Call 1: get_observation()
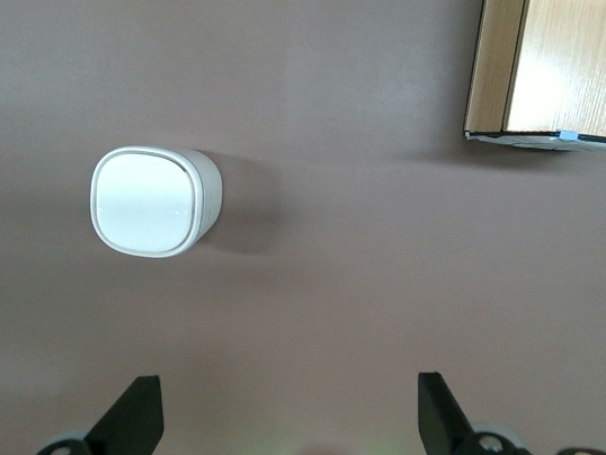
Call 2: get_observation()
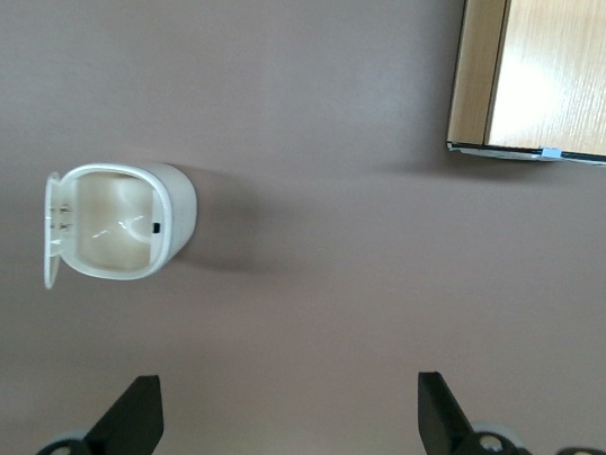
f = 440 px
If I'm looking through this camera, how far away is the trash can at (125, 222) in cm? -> 59.7
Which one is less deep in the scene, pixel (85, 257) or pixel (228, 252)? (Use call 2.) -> pixel (85, 257)
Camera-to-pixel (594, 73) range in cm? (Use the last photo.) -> 41.0
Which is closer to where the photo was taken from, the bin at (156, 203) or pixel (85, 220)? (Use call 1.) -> bin at (156, 203)
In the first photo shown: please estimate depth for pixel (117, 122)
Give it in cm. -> 62.7
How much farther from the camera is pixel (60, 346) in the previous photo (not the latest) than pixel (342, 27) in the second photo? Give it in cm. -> 15.2
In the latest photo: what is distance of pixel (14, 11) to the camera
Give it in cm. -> 57.0
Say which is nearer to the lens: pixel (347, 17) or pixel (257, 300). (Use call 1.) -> pixel (347, 17)
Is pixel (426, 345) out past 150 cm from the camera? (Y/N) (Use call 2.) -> N
